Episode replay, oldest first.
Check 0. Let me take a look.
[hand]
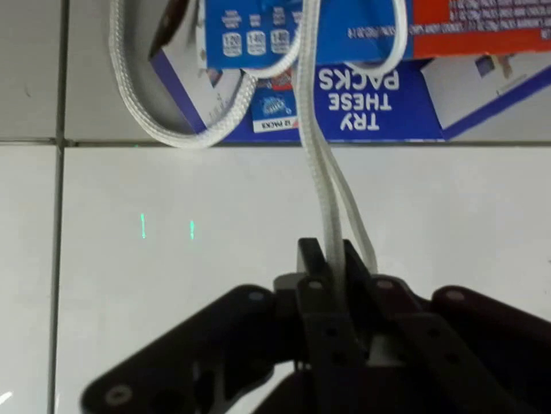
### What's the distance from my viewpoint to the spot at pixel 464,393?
7.9 centimetres

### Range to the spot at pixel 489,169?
43.7 centimetres

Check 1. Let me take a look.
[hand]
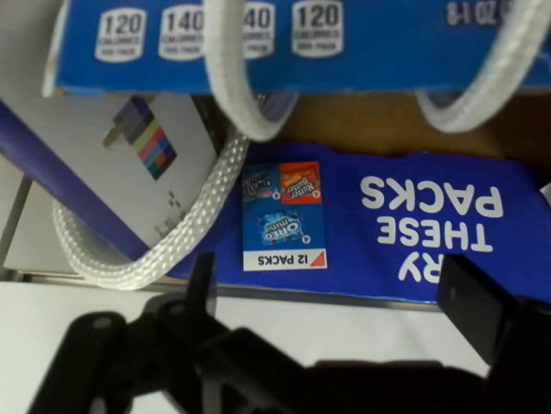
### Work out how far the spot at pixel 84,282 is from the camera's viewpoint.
24.3 centimetres

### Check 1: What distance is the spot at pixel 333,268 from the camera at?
23.4 centimetres

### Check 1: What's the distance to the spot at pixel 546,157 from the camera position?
25.2 centimetres

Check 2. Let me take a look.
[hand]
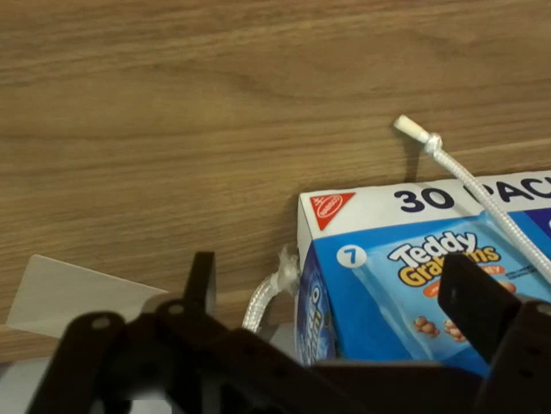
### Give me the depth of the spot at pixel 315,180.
26.5 centimetres

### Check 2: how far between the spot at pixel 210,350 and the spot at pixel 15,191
20.8 centimetres

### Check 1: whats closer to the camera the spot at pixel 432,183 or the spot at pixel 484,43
the spot at pixel 484,43

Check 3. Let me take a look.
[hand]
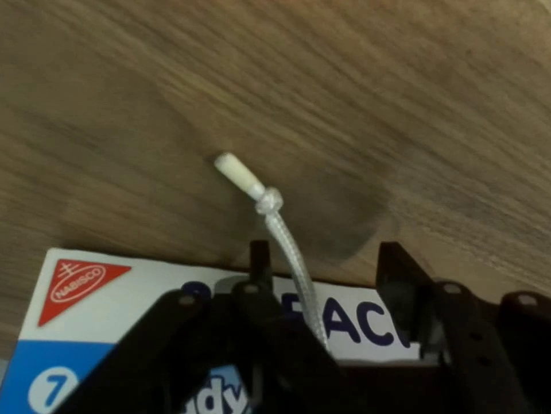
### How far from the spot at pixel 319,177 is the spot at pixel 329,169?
0.5 centimetres

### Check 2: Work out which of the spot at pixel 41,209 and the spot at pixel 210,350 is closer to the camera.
the spot at pixel 210,350

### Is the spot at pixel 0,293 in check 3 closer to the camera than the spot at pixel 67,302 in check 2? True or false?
true

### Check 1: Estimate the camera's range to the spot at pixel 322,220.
24.3 centimetres

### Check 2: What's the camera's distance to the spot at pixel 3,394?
35.3 centimetres

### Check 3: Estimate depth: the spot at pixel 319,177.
15.4 centimetres

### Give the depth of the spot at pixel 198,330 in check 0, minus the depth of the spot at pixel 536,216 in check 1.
-13.6 centimetres

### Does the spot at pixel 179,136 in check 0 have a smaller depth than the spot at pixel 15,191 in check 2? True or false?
false

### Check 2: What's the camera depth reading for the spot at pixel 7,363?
37.4 centimetres

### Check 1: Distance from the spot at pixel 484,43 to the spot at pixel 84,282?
23.4 centimetres

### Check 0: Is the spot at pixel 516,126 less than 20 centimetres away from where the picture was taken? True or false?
false

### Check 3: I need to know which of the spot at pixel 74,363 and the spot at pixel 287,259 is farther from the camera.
the spot at pixel 287,259

